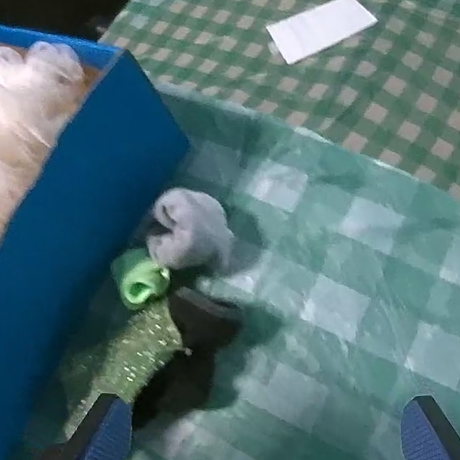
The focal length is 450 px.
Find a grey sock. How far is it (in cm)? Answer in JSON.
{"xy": [192, 235], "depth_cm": 24.9}
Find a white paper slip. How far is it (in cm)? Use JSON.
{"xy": [333, 22], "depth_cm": 72.8}
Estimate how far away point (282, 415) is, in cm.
26.5
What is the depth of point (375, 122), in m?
0.658
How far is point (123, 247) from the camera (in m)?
0.313
